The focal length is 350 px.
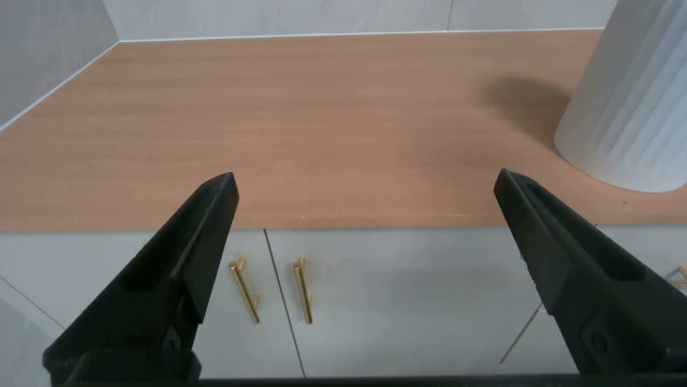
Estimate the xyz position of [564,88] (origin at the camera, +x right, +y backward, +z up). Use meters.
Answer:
(0.400, -0.624, 0.196)

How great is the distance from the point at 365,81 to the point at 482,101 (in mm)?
210

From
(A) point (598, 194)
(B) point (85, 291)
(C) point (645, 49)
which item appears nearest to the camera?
(C) point (645, 49)

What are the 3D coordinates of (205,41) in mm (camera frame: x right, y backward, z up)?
(-322, -837, 374)

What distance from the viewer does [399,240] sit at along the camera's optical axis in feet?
1.416

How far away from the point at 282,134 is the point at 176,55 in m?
0.436

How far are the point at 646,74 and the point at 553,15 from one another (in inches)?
23.36

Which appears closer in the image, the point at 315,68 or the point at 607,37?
the point at 607,37

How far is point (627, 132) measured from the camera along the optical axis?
0.391m

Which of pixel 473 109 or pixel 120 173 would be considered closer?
pixel 120 173

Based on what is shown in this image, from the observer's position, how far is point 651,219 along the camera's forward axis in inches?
15.98

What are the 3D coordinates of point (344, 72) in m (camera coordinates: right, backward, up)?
(0.007, -0.686, 0.245)

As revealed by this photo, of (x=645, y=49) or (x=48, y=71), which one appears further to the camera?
(x=48, y=71)

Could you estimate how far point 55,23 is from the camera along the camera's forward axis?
674mm

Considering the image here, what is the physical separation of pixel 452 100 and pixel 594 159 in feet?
0.774

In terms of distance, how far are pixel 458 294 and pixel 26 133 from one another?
0.718m

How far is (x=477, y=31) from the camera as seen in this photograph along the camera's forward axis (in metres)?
0.853

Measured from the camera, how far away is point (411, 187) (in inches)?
16.93

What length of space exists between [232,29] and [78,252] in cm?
62.3

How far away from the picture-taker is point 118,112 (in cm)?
59.0

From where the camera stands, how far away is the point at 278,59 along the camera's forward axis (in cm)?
74.0

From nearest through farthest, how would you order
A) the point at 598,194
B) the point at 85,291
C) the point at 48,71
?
the point at 598,194, the point at 85,291, the point at 48,71

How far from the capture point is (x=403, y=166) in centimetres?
46.1
